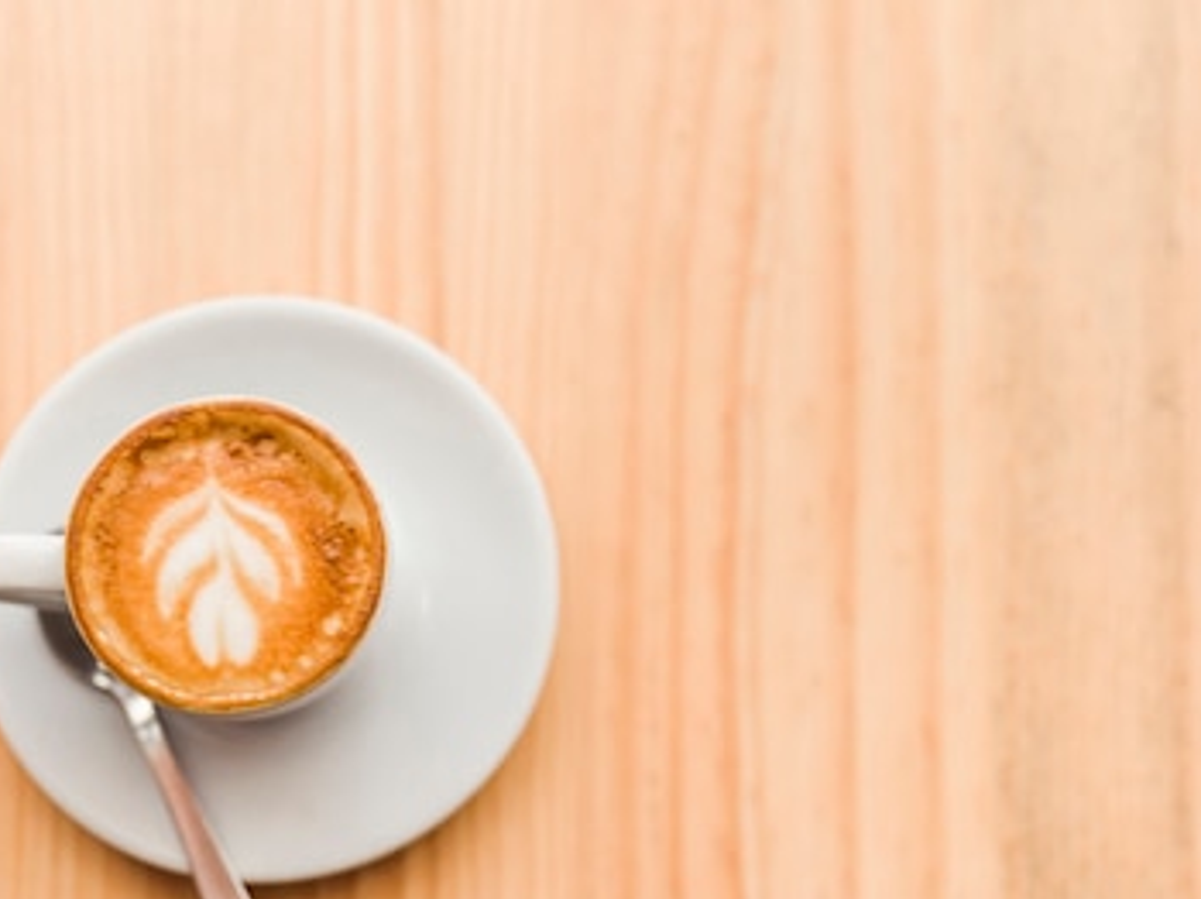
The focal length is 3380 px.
Question: Depth to the white saucer @ [403, 663], please.
Answer: About 84.0 cm.

Question: I'd like the distance from the camera to the coffee cup @ [207, 557].
Answer: About 80.5 cm.

